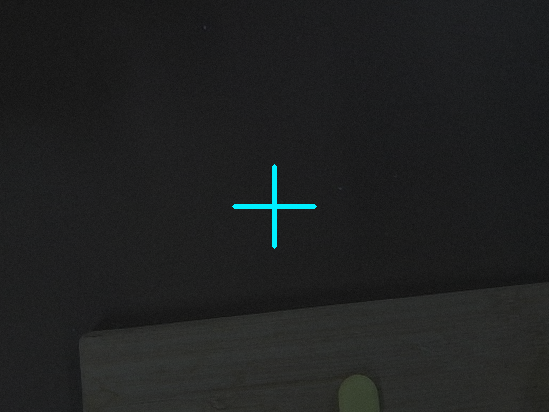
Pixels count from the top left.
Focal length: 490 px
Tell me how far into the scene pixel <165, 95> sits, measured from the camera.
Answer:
~0.315 m.
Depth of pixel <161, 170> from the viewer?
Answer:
~0.308 m.
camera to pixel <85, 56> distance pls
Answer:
~0.317 m.
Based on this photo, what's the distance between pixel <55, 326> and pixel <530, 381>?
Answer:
~0.276 m.
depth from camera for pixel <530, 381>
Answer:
~0.279 m.
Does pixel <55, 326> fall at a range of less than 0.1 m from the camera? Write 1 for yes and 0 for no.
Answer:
0
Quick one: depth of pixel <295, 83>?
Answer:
~0.320 m.
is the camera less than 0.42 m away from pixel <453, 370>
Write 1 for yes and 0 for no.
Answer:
1
